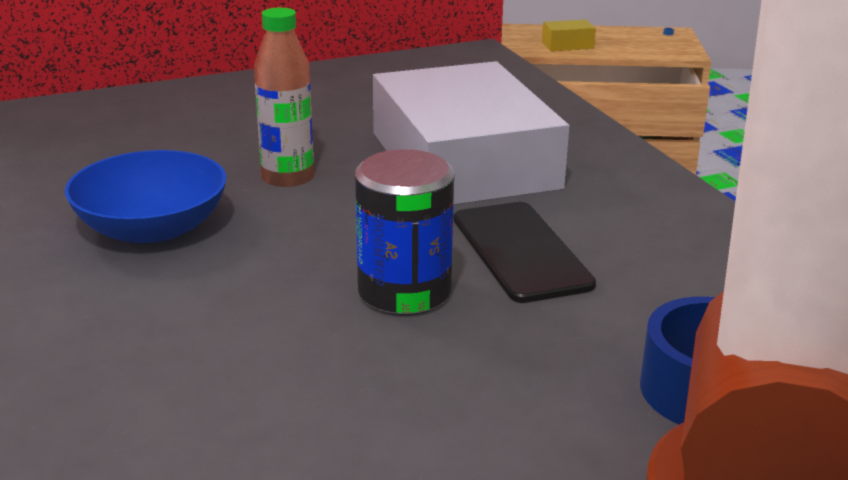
What does the can measure across? Roughly is fine.
Roughly 0.07 m.
If you measured straight from the phone at 523,252 to the can at 404,231 with a ruler, what would you get? Roughly is fine.
About 0.15 m.
Looking at this picture, how long is the can? Roughly is fine.
0.13 m.
Estimate how far from the lens the box is. Roughly is fine.
I'd say 0.97 m.
